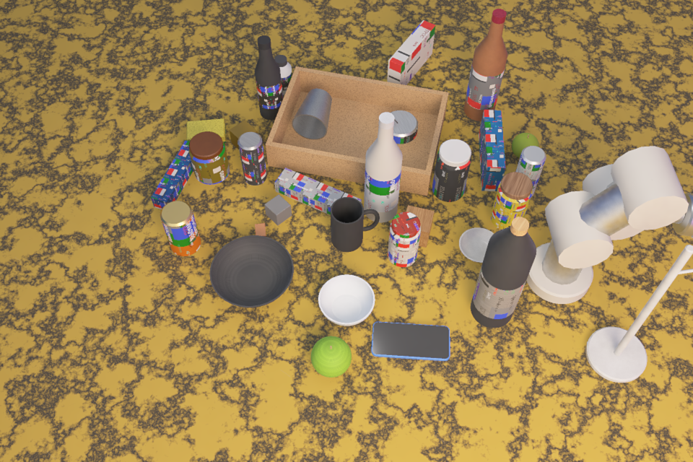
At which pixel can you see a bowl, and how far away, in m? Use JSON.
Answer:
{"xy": [251, 271], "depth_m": 1.613}

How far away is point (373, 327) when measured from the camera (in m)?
1.54

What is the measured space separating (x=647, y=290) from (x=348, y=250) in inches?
25.16

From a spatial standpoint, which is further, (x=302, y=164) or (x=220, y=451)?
(x=302, y=164)

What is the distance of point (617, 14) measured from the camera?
2.08 metres

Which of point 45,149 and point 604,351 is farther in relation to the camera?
point 45,149

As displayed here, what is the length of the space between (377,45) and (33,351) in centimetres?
113.7

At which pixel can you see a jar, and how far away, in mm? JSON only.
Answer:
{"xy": [511, 199], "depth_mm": 1584}

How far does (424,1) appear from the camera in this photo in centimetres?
211.2

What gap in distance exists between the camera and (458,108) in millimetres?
1885

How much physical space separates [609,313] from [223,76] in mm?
1100

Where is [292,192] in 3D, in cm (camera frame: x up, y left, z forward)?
(8.7, 12.1, 170.5)

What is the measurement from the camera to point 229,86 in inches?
75.79

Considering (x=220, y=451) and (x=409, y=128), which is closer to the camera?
(x=220, y=451)

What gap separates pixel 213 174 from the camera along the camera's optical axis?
1713 mm

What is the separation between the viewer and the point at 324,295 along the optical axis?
156.0 centimetres

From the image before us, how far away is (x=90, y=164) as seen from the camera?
1.78 meters

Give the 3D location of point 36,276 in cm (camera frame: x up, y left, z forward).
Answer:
(-9.6, 66.1, 161.1)

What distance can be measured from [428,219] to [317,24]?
0.73m
